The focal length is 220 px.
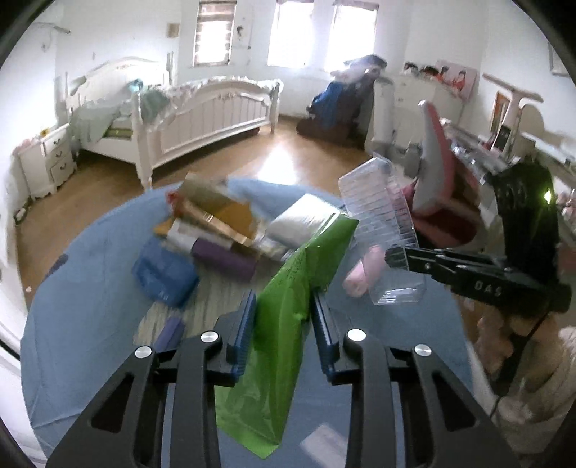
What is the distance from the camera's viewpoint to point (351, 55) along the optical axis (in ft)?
7.336

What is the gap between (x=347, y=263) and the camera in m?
0.266

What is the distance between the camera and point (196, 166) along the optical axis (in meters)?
1.649

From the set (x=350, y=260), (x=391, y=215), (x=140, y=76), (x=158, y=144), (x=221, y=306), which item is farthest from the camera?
(x=140, y=76)

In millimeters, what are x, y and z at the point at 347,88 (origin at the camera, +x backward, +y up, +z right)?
(-2040, 1748, 745)

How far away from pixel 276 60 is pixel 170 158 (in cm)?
285.9

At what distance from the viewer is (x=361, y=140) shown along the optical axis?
2488 millimetres

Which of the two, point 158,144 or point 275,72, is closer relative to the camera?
point 158,144

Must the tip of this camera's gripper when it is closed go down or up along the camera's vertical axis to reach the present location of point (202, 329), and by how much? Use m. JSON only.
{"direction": "down", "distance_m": 0.047}

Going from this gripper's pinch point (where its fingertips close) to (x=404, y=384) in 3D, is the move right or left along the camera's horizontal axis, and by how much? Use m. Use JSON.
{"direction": "right", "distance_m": 0.045}

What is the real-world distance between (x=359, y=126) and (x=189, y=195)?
2819mm

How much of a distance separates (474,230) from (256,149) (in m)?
1.986

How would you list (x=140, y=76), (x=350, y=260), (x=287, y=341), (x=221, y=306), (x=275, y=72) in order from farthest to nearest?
1. (x=275, y=72)
2. (x=140, y=76)
3. (x=350, y=260)
4. (x=221, y=306)
5. (x=287, y=341)

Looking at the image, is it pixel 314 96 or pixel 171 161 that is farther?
pixel 314 96

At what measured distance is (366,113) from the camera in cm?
227.5

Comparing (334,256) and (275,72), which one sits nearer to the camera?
(334,256)

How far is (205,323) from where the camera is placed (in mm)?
188

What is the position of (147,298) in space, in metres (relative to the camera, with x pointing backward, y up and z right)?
(-0.195, -0.061, -0.141)

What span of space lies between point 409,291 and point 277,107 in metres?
2.797

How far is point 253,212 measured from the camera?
0.318m

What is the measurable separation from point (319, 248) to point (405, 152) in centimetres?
70.0

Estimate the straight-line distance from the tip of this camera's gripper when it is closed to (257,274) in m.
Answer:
0.110

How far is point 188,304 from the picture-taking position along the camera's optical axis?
7.89 inches

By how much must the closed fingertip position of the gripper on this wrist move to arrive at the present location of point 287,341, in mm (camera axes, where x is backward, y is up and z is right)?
(43, -8, 2)

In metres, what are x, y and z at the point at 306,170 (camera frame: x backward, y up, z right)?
(-1.816, 0.596, 0.195)

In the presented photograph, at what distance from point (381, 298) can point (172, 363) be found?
0.163 m

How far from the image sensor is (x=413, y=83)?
4.905ft
